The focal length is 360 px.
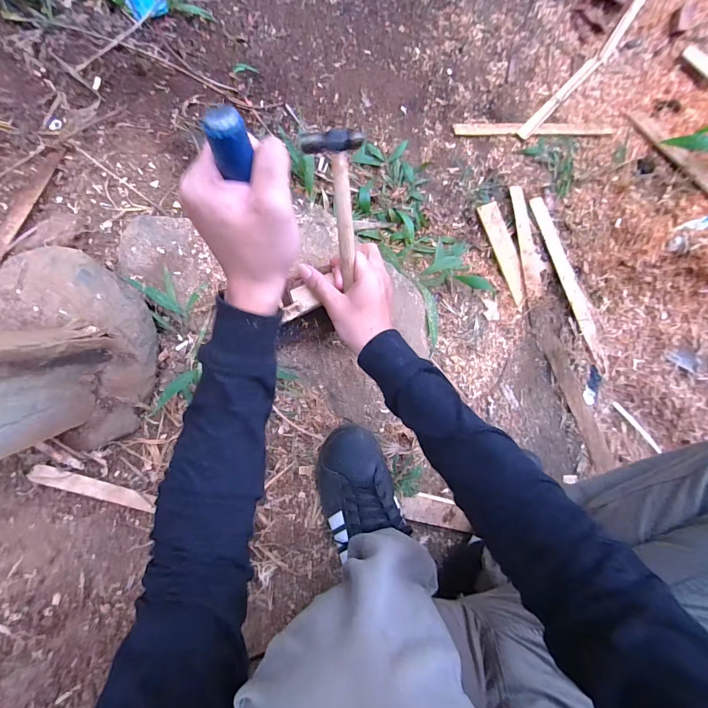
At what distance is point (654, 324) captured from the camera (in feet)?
2.47

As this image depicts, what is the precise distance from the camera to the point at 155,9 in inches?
23.16

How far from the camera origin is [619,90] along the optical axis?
0.88 m

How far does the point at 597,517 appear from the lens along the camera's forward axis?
17.22 inches

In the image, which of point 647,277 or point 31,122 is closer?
point 31,122

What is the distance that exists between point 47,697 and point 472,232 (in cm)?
93.3

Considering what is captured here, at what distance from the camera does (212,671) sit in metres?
0.27

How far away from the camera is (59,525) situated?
44.1 centimetres

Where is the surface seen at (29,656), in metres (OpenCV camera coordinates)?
(-0.367, 0.339, 0.437)

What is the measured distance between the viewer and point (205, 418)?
284 millimetres

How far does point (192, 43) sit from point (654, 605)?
0.94m

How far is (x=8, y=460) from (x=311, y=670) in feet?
1.39

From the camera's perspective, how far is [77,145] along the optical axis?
501mm

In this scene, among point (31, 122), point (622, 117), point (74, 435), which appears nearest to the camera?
point (74, 435)

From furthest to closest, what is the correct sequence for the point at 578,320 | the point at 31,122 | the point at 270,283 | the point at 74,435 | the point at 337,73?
1. the point at 578,320
2. the point at 337,73
3. the point at 31,122
4. the point at 74,435
5. the point at 270,283

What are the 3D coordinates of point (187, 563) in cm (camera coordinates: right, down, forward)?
(-13.1, 16.2, 29.8)

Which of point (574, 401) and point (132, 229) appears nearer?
point (132, 229)

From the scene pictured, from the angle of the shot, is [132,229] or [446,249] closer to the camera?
[132,229]

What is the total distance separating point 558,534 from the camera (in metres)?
0.28

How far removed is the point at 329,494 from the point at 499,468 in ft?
0.92

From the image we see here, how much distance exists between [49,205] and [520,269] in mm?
813

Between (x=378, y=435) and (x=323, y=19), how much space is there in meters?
0.84

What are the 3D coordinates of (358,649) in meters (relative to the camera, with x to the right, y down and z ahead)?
(0.002, 0.137, 0.182)
